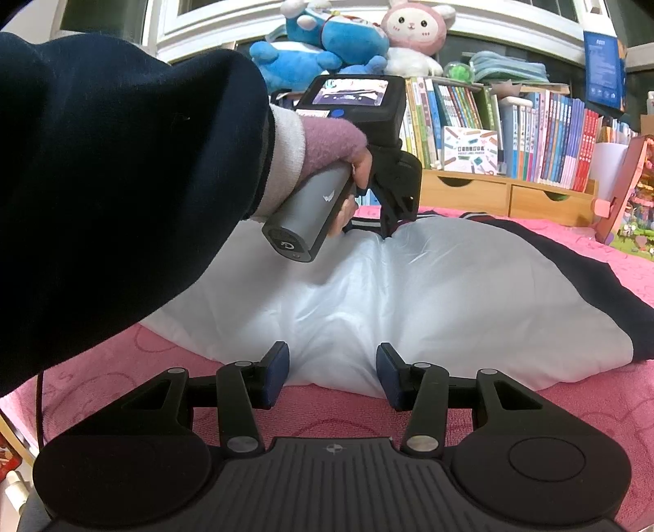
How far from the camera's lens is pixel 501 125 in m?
0.535

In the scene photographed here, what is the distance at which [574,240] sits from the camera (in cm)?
43.4

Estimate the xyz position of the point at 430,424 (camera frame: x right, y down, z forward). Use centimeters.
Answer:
(2.2, 3.3, 6.4)

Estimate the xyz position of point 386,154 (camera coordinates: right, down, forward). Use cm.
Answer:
(4.1, -10.0, 22.9)

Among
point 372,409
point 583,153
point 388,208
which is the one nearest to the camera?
point 372,409

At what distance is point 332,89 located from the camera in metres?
0.225

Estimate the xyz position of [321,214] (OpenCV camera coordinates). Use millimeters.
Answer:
(-8, -41, 187)

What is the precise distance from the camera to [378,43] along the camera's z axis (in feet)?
1.641

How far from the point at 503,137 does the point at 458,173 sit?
0.153 meters

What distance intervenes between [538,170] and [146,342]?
2.412 feet

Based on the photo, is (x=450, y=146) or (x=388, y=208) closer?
(x=388, y=208)

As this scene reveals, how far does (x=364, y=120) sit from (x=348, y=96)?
38 mm

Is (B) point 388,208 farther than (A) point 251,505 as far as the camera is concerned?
Yes

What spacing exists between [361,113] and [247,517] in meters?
0.232

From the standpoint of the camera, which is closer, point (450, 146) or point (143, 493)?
point (143, 493)

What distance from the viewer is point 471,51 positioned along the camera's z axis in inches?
22.28

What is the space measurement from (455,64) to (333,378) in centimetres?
75.0

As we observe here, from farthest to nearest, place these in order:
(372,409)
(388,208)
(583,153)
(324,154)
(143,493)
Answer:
(583,153)
(388,208)
(324,154)
(372,409)
(143,493)

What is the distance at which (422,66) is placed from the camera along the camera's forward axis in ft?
1.804

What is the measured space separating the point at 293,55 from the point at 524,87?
507mm

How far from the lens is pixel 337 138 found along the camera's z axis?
183 mm

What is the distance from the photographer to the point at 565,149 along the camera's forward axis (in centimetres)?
50.7

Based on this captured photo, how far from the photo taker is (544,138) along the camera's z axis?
50.8 centimetres
